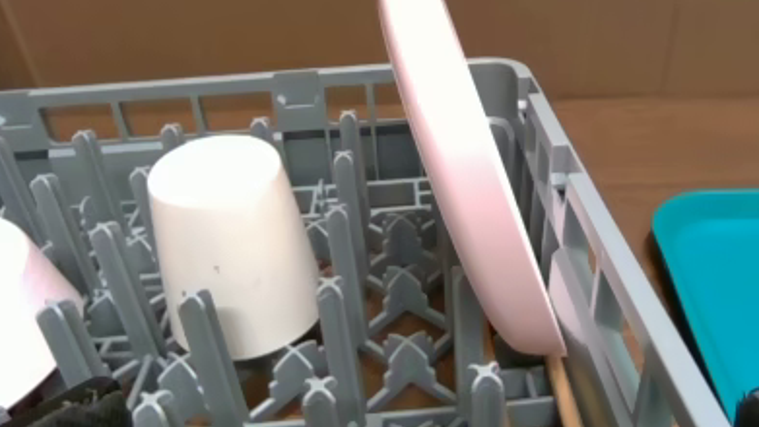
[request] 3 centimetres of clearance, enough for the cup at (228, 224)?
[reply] nope
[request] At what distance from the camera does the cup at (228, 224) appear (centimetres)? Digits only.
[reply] 25.6
